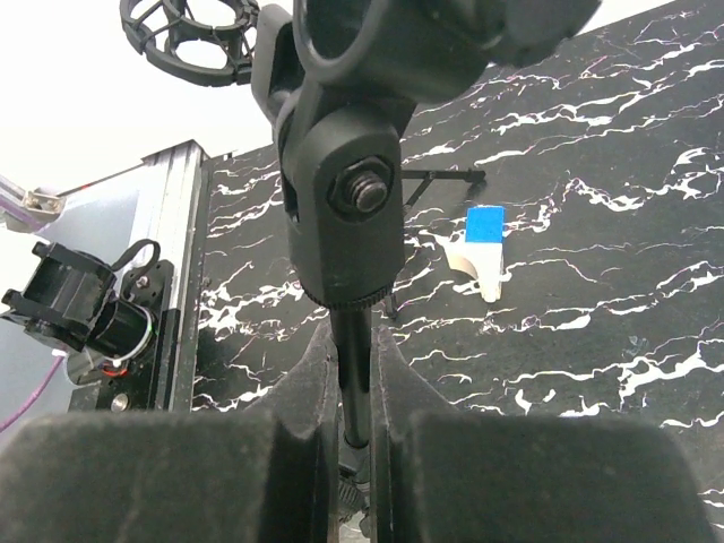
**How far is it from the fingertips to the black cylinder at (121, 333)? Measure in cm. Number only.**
39.7

